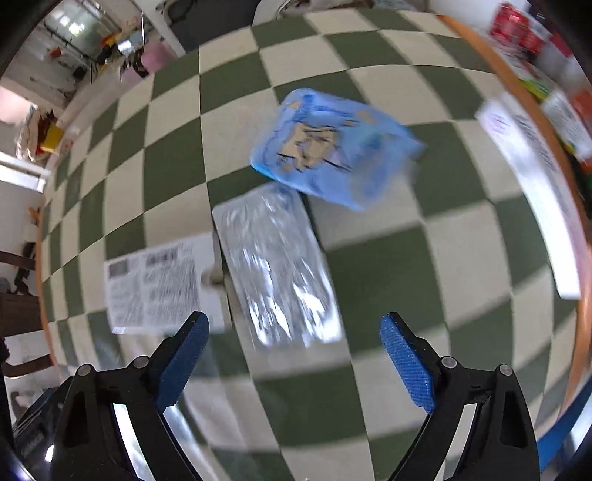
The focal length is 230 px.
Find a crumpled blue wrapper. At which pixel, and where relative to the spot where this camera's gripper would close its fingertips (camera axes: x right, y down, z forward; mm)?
(329,144), offset (23, -107, 9)

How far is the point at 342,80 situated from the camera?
0.171 metres

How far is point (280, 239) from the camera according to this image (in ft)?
0.520

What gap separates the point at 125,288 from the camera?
0.594 ft

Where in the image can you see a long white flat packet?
(533,192)

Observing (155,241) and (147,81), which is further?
(147,81)

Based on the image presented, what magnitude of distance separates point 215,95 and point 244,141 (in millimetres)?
82

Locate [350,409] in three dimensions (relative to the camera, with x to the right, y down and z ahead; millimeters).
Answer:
(45, 125, 144)

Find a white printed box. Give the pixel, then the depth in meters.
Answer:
[159, 285], 0.173 meters

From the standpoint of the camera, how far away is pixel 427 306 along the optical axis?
0.474 ft

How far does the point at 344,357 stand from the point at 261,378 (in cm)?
6.6

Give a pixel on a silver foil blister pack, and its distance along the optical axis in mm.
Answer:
(278, 266), 158 mm

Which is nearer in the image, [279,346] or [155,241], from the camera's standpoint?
[279,346]

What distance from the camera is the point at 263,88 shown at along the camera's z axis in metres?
0.182

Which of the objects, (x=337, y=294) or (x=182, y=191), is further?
(x=182, y=191)

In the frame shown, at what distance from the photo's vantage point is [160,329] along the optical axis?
0.168 m

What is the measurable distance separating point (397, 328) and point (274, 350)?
0.099m

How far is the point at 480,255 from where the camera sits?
5.53 inches

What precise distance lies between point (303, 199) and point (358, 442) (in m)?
0.210

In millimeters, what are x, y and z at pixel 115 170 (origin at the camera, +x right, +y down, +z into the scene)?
(-221, -101, 204)

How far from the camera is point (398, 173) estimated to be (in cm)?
15.7
